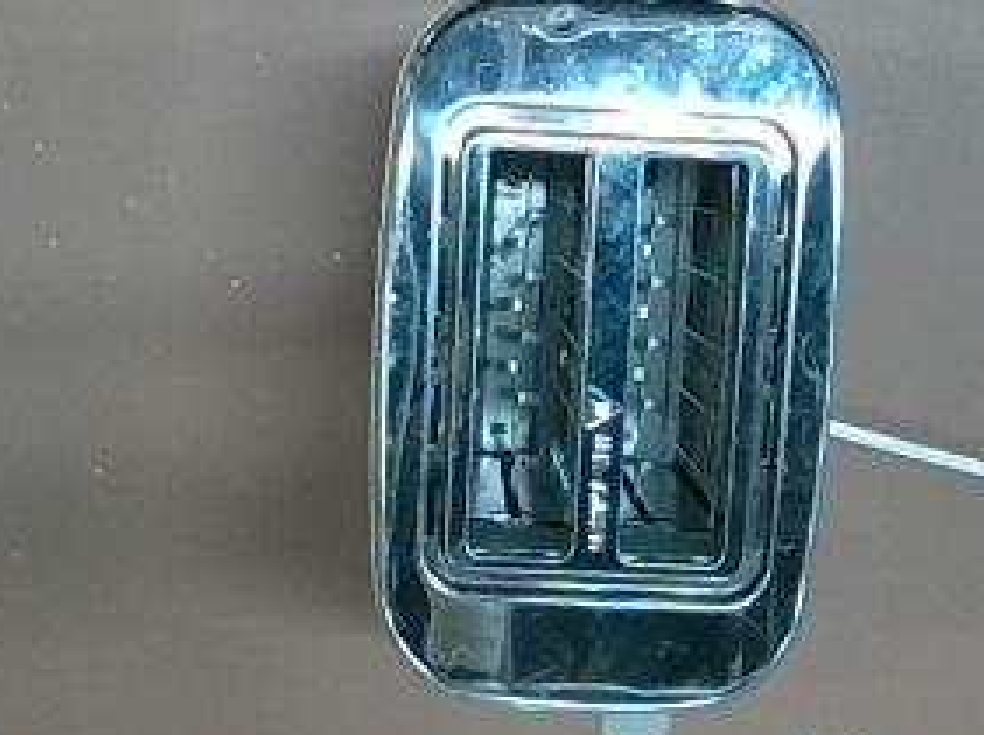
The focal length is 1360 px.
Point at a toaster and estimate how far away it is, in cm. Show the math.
Position in the image: (618, 355)
Edge pixels: (376, 335), (830, 360)
Span in pixels = √((830 − 376)² + (360 − 335)²) = 455 px
Real span ≈ 15.5 cm
Depth = focal length × real span / span in pixels = 1360 × 15.5 / 455 = 46.3 cm
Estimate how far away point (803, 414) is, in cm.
46.6
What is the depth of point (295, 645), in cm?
64.4
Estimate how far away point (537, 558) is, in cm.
47.4
